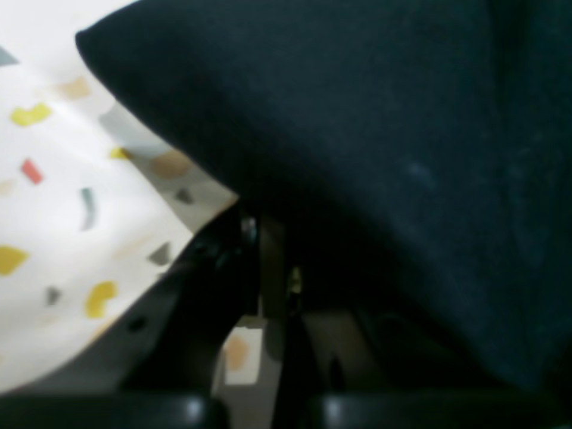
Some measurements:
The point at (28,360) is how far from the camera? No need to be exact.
9 cm

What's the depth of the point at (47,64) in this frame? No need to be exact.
11 cm

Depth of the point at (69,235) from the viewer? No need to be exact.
10 cm

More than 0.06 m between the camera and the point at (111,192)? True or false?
true

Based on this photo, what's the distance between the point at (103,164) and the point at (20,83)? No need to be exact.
4 cm

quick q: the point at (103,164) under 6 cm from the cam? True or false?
false

